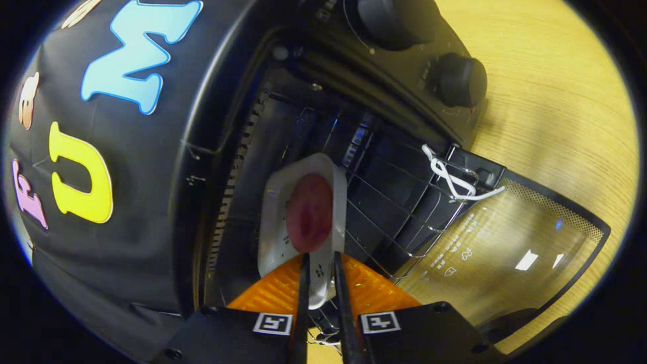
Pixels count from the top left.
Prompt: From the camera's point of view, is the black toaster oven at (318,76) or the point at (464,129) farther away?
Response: The point at (464,129) is the more distant one.

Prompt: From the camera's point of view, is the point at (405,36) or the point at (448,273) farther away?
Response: The point at (448,273) is the more distant one.

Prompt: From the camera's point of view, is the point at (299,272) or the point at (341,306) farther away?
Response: The point at (299,272) is the more distant one.

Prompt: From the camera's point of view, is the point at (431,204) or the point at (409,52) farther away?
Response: The point at (431,204) is the more distant one.

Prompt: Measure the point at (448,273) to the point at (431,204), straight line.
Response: Estimated: 7.9 cm.

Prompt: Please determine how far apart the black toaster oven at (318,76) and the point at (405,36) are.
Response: It comes to 4.2 cm.

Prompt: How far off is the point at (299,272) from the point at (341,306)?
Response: Close to 3.7 cm.

